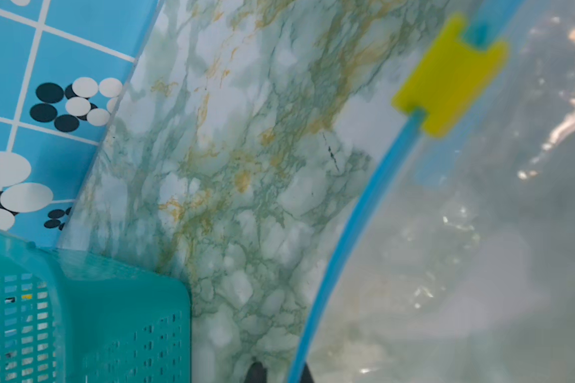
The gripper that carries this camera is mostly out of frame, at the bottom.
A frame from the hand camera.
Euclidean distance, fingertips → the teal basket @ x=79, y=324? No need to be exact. 0.13 m
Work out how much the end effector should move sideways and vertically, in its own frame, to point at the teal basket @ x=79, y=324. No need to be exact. left by 0.10 m; down by 0.05 m
